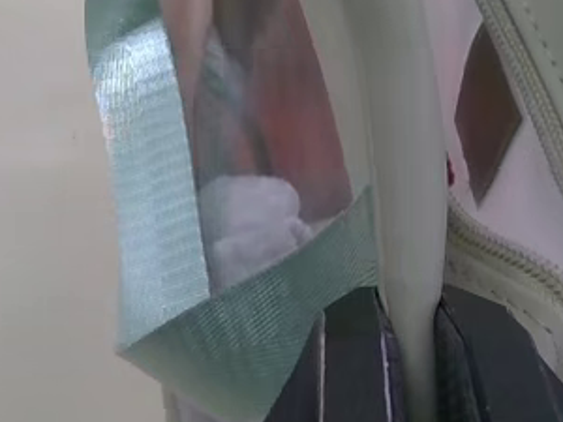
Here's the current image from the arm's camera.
the spot at pixel <383, 149> z-depth: 9 cm.
camera-nearest of the spot at pixel <391, 353> and the spot at pixel <149, 53>: The spot at pixel <391, 353>.
the spot at pixel <453, 299> depth from viewpoint: 8 cm.
depth reading for the spot at pixel <365, 45>: 10 cm.
line length the spot at pixel <149, 53> to the spot at pixel <383, 149>: 12 cm.
